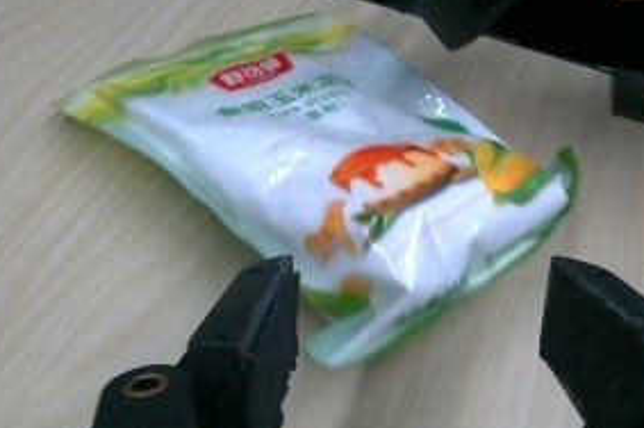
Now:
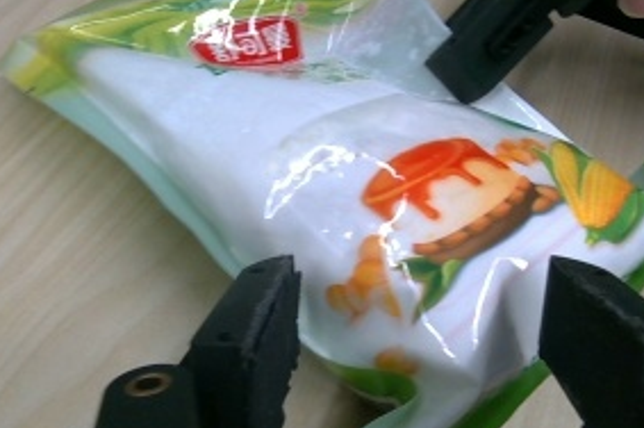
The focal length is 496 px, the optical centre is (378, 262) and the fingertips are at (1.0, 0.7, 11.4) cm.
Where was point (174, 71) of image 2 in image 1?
[195, 103]
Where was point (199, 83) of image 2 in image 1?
[213, 110]
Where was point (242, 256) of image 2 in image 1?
[246, 227]
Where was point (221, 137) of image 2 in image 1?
[230, 145]
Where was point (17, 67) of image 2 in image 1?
[77, 106]
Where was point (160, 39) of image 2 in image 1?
[182, 83]
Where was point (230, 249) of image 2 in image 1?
[238, 223]
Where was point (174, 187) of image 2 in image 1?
[197, 182]
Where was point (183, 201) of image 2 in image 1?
[205, 191]
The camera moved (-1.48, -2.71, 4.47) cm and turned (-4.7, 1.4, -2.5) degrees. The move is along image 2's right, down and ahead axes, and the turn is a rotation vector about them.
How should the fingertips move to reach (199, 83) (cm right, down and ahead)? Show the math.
In image 1: (213, 110)
Lens distortion: small
Without the rotation = (213, 110) rotated by (4.7, -1.4, 2.5) degrees = (202, 55)
Shift in y = 55 - 83 = -28 px
Pixels from centre = 55 - 262 = -207 px
Depth = (focal length * move down - pixels from centre * move ahead) / shift = (496 * (-2.71) - (-207) * 4.47) / (-28) = (-1344.16 - (-925.29)) / (-28) = -418.87 / (-28) = 15.0 cm
Right of the camera = (x - centre x) * depth / focal length = (199 - 378) * 15.0 / 496 = -5.4 cm
Down from the camera = (y - centre y) * depth / focal length = (83 - 262) * 15.0 / 496 = -5.4 cm
Offset = (right, down, depth) - fingertips = (-5.4, -5.4, 15.0) - (1.0, 0.7, 11.4) = (-6.4, -6.1, 3.6) cm
Would the fingertips close on that exact spot? no
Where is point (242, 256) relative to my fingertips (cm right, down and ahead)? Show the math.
In image 1: (246, 227)
Lens distortion: small
Without the rotation = (246, 227) rotated by (4.7, -1.4, 2.5) degrees = (234, 179)
Shift in y = 179 - 256 = -77 px
Pixels from centre = 179 - 262 = -83 px
Depth = (focal length * move down - pixels from centre * move ahead) / shift = (496 * (-2.71) - (-83) * 4.47) / (-77) = (-1344.16 - (-371.01)) / (-77) = -973.15 / (-77) = 12.6 cm
Right of the camera = (x - centre x) * depth / focal length = (242 - 378) * 12.6 / 496 = -3.5 cm
Down from the camera = (y - centre y) * depth / focal length = (256 - 262) * 12.6 / 496 = -0.2 cm
Offset = (right, down, depth) - fingertips = (-3.5, -0.2, 12.6) - (1.0, 0.7, 11.4) = (-4.5, -0.9, 1.2) cm
Would the fingertips close on that exact spot? maybe
